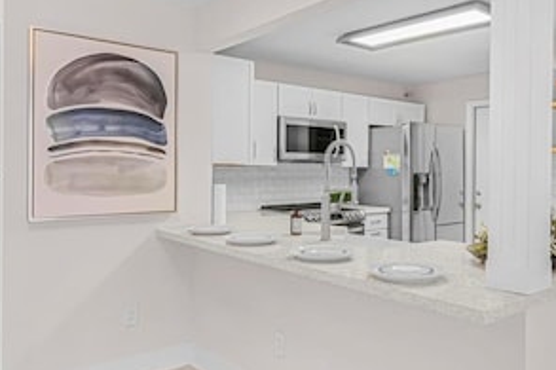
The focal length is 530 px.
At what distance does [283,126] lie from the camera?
474cm

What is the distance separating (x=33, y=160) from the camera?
319 cm

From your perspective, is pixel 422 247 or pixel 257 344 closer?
pixel 422 247

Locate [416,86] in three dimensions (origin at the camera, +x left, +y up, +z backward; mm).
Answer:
(-1703, 1199, -6167)

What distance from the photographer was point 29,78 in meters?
3.19

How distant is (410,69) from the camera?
5.25 metres

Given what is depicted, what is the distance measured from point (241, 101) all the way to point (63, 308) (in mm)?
2001

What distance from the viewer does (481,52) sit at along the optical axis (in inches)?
173

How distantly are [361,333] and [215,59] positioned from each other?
2.51 meters

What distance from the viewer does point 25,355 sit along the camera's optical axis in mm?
3235

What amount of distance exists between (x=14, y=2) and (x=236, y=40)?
3.94 feet

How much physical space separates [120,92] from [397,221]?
2.92 m

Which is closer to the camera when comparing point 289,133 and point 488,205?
point 488,205

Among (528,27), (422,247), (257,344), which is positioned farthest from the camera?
(257,344)

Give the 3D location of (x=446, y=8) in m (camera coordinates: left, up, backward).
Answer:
(-1.12, 1.16, -3.29)

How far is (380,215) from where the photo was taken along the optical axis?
516cm

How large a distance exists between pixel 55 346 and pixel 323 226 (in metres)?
1.74

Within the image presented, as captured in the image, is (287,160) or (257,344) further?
(287,160)

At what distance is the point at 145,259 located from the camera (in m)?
3.62

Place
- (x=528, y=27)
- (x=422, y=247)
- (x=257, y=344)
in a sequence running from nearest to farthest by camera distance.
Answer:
(x=528, y=27) < (x=422, y=247) < (x=257, y=344)

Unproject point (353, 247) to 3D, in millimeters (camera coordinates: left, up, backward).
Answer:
(-402, -318, -2659)

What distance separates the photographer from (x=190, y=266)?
12.4 ft

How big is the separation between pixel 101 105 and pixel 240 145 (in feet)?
4.33
